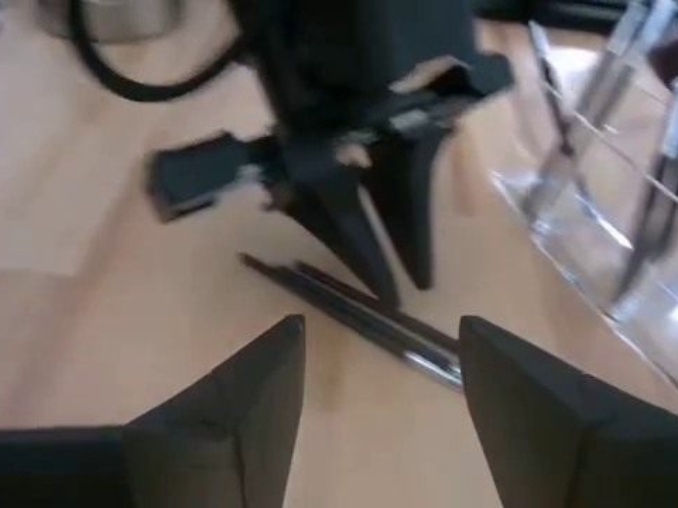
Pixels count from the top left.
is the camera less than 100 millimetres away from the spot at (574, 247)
nope

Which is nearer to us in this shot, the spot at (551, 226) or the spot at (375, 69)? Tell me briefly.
Going with the spot at (375, 69).

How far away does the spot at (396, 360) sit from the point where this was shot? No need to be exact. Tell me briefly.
It's 220 millimetres away.

